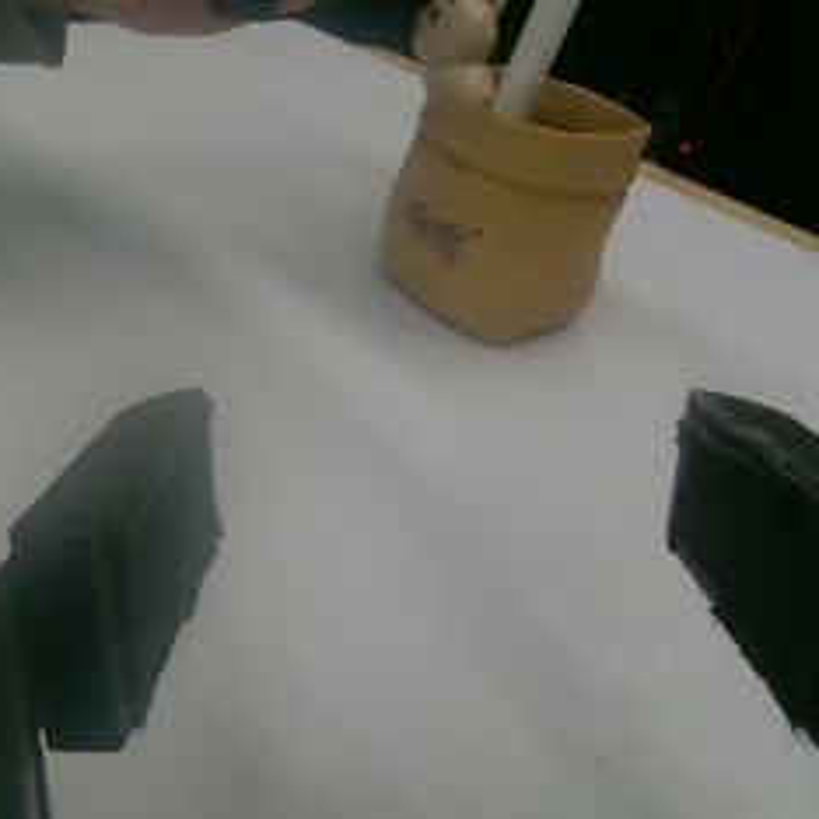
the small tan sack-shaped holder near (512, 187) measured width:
7.5 cm
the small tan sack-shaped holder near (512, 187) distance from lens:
24.1 cm
